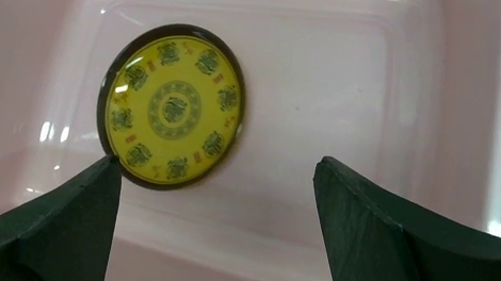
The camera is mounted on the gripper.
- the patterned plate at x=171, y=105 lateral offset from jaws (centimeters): 4.6 left
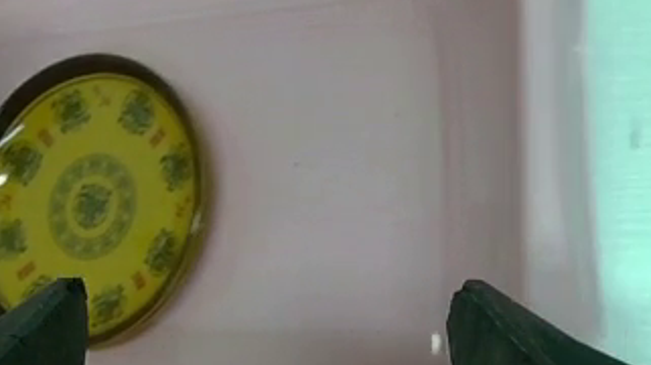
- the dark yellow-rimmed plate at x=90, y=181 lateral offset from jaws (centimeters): 9.6 left
